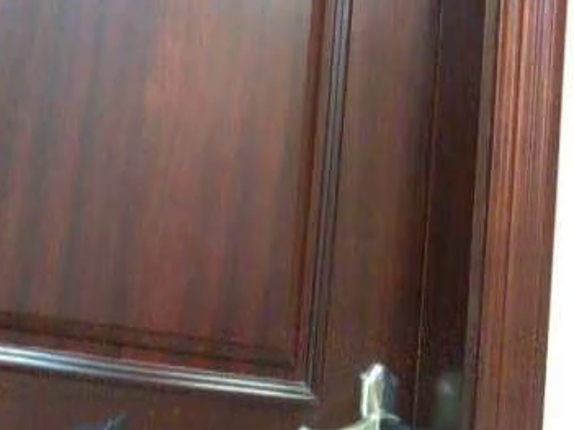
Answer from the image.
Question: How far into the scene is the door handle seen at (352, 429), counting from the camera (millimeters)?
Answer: 551 millimeters

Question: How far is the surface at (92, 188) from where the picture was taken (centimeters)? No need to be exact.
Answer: 54 centimeters

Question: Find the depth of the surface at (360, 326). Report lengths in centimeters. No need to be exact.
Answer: 60 centimeters

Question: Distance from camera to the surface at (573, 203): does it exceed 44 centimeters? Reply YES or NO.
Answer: YES

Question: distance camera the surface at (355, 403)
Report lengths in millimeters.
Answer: 590 millimeters

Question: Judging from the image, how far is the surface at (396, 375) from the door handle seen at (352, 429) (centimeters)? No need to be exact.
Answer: 8 centimeters

